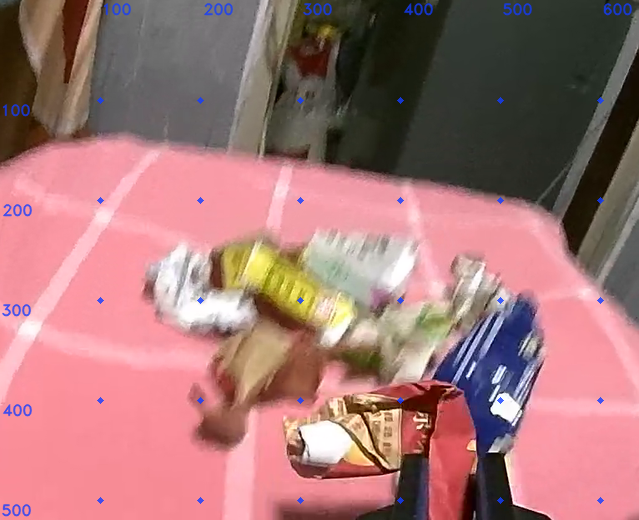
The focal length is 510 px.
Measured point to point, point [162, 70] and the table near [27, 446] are 0.625 m apart.
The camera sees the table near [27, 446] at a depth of 0.161 m.
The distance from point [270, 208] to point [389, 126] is 0.959 m.
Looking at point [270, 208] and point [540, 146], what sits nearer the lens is point [270, 208].
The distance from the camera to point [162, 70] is 0.676 m.
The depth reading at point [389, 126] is 1.259 m.
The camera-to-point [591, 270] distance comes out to 0.969 m.
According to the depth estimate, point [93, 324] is 0.223 m from the camera.
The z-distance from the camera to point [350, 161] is 1.538 m.
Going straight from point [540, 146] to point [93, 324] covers 1.220 m.
